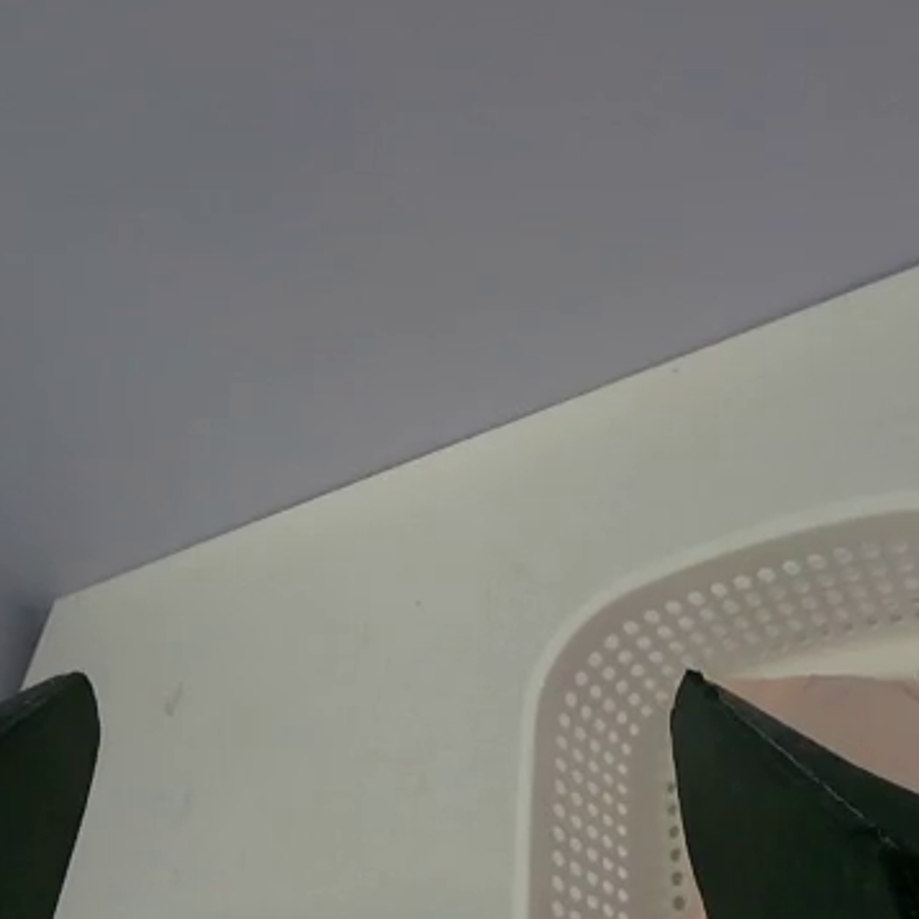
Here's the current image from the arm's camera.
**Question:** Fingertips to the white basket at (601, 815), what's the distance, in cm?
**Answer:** ~36.8 cm

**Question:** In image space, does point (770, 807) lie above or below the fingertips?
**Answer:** below

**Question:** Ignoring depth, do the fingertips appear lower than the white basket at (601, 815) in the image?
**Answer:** no

